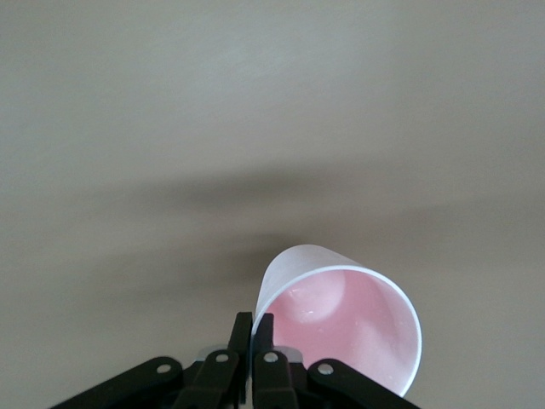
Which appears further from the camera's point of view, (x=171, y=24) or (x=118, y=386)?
(x=171, y=24)

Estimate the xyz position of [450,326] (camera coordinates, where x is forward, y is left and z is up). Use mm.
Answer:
(350, -187, -127)

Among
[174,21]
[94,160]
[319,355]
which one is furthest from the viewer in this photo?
[94,160]

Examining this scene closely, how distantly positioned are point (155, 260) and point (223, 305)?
79mm

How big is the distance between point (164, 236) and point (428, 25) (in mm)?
289

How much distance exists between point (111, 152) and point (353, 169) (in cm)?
20.9

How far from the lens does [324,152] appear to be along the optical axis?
290 millimetres

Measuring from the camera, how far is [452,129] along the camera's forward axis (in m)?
0.29

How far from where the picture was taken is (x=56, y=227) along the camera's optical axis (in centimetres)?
29.0

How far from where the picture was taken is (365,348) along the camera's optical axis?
17.5cm

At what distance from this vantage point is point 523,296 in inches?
13.65

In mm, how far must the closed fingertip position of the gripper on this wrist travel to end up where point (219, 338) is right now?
188

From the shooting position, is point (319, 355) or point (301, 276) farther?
point (319, 355)

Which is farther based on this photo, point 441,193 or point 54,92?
point 441,193

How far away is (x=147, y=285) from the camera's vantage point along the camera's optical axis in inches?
12.27

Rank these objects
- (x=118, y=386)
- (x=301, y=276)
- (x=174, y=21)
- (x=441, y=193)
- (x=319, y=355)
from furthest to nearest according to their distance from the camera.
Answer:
(x=441, y=193) > (x=174, y=21) > (x=319, y=355) > (x=301, y=276) > (x=118, y=386)

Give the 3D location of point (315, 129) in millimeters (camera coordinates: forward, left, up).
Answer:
(284, -35, 68)

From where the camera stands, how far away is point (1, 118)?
0.26m

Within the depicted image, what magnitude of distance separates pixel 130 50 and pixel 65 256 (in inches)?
7.44

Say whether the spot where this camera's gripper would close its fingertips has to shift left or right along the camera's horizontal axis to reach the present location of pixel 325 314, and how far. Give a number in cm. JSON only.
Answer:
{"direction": "right", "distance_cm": 4.3}

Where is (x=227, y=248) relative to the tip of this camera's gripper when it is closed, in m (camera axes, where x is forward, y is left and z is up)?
(0.143, 0.034, 0.025)

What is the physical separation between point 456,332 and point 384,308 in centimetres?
24.4

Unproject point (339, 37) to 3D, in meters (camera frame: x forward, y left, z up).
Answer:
(0.266, -0.052, 0.138)

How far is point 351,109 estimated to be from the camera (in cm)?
28.2

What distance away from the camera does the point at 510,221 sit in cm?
32.2

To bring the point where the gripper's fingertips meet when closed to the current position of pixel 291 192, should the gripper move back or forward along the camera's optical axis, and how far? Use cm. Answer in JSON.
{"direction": "forward", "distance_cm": 13.4}

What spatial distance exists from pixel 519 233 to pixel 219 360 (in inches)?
13.31
